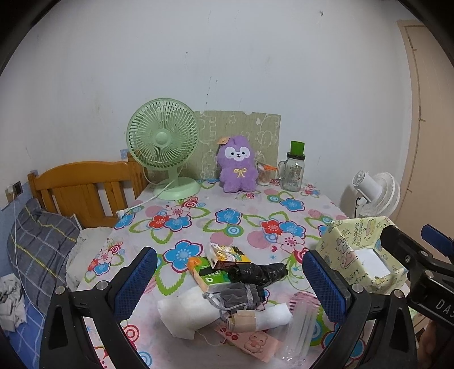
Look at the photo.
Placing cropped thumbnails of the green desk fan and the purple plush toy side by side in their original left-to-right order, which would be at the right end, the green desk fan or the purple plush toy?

the purple plush toy

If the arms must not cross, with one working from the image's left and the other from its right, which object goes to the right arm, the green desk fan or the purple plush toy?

the purple plush toy

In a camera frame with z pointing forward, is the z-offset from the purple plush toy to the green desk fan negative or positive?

negative

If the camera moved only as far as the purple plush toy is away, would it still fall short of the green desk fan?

no

